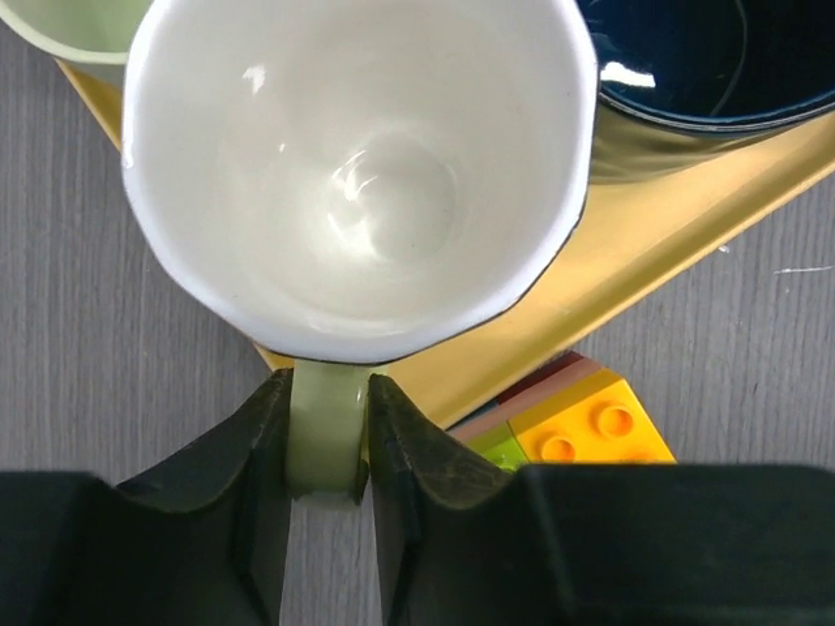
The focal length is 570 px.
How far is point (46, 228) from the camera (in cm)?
23.4
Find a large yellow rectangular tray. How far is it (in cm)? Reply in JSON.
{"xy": [656, 222], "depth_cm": 18.9}
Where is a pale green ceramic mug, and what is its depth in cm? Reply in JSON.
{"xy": [81, 29], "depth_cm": 19.3}
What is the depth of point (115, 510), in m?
0.04
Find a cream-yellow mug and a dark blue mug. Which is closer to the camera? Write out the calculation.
Cream-yellow mug: at (358, 131), depth ≈ 13.2 cm
Dark blue mug: at (726, 71), depth ≈ 17.4 cm
Depths: 13.2 < 17.4
Closer: cream-yellow mug
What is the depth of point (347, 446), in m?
0.12
